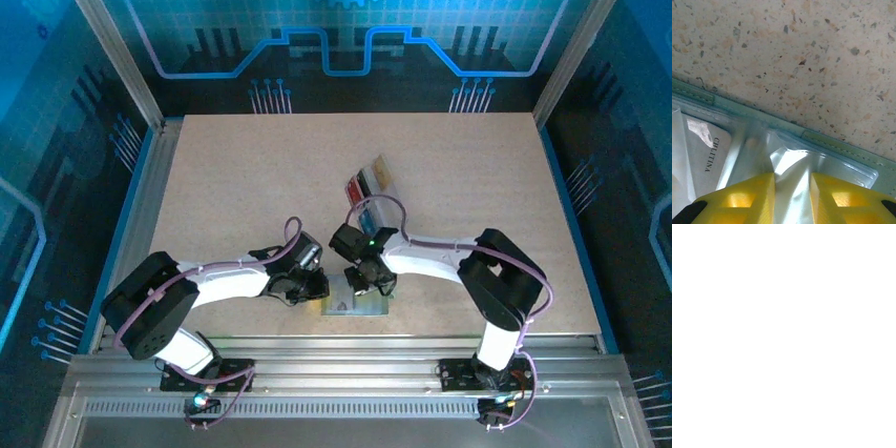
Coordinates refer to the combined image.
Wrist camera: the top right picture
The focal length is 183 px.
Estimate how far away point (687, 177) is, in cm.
9.1
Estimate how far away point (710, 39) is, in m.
0.08
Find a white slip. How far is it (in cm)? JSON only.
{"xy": [705, 154], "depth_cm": 8.8}
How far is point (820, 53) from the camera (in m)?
0.08
